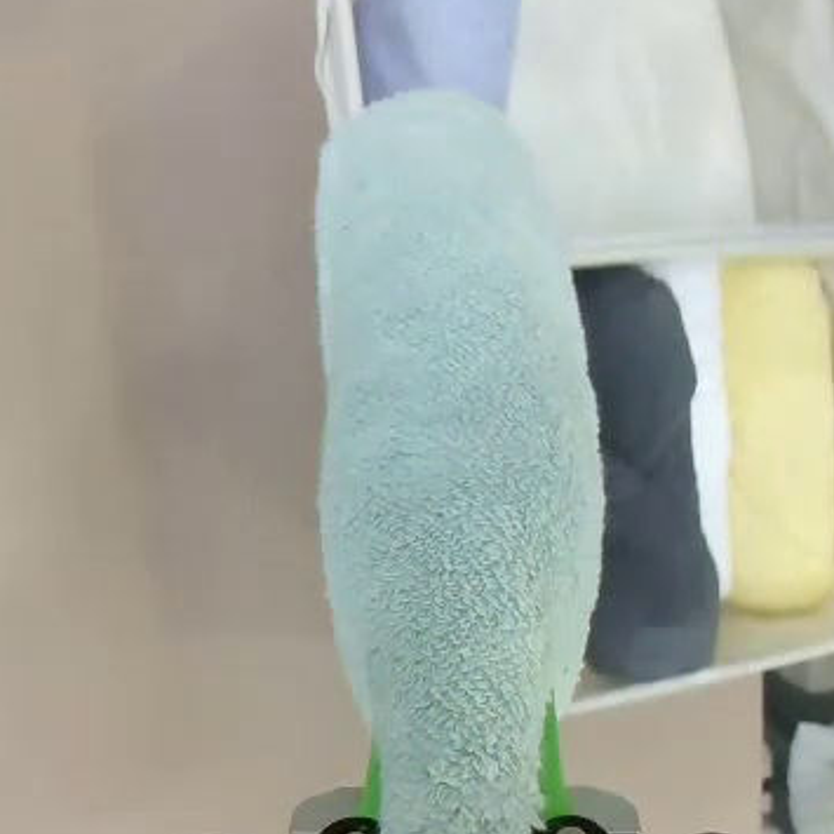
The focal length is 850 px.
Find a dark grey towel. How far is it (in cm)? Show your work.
Location: (658, 590)
Edge pixels: (643, 272), (655, 678)
Size in pixels = √((655 − 643)² + (678 − 272)²) = 406 px
True size ≈ 20.3 cm
Depth = focal length × true size ÷ size in pixels = 850 × 20.3 ÷ 406 = 42.5 cm
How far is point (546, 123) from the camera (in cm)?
49.5
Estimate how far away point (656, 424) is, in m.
0.398
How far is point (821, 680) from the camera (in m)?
1.478
